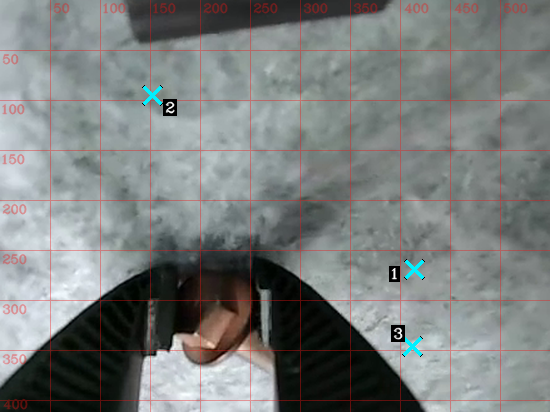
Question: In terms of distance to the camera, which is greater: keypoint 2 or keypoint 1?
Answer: Keypoint 1.

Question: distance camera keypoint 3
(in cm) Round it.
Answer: 15 centimeters.

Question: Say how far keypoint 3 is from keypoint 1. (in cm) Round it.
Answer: 3 centimeters.

